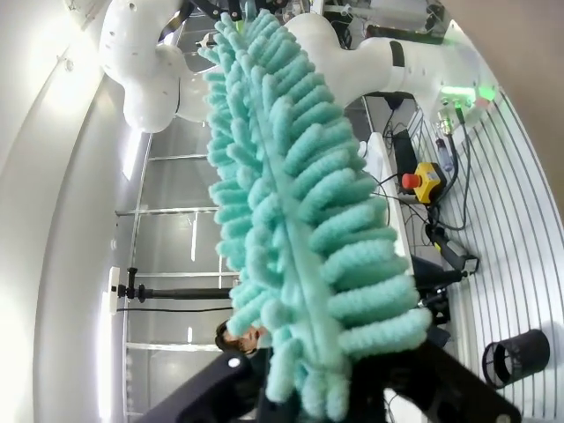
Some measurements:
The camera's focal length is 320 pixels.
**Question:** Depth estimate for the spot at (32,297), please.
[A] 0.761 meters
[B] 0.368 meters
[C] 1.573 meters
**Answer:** C

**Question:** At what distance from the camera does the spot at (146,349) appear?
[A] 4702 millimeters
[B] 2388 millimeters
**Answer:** B

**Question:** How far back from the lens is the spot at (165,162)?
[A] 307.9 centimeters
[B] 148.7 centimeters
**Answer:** A

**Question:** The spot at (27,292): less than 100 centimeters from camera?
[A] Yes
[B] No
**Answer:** B

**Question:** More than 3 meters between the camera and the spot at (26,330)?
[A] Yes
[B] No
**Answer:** B

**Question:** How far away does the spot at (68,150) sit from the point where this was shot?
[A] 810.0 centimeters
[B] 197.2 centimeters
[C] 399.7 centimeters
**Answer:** B

